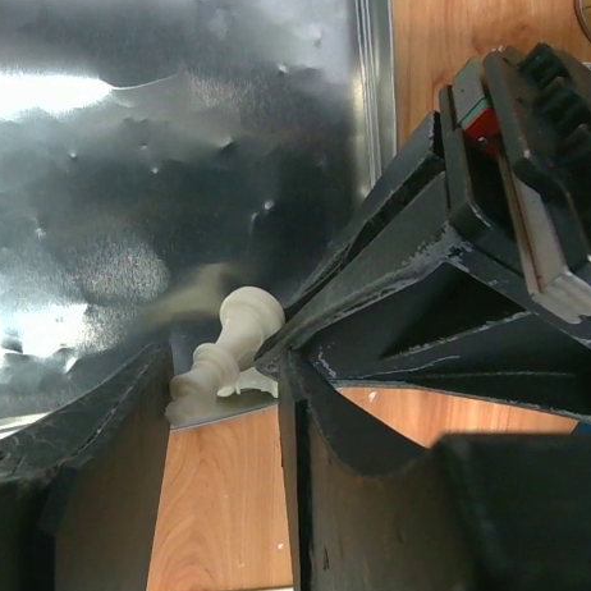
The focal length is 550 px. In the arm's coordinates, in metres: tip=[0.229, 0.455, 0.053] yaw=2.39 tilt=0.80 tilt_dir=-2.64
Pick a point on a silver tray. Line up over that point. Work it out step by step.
Silver tray: pixel (94, 152)
Where the gripper would land: (221, 354)
Error right in the picture ≈ -0.031 m
Error up in the picture ≈ 0.056 m
Picture right, in the arm's axes = (cos(yaw), sin(yaw)) = (cos(2.39), sin(2.39)) = (-0.731, 0.683)
Picture up, in the arm's axes = (-sin(yaw), cos(yaw)) = (-0.683, -0.731)
Move = error right × picture right + error up × picture up = -0.031 × (-0.731, 0.683) + 0.056 × (-0.683, -0.731) = (-0.016, -0.062) m
Target = tip + move = (0.229, 0.455) + (-0.016, -0.062) = (0.213, 0.393) m
Length of the move = √((-0.016)² + (-0.062)²) = 0.064 m
Lined up before the move (within 0.02 m)? 0.064 ≥ 0.02, so no
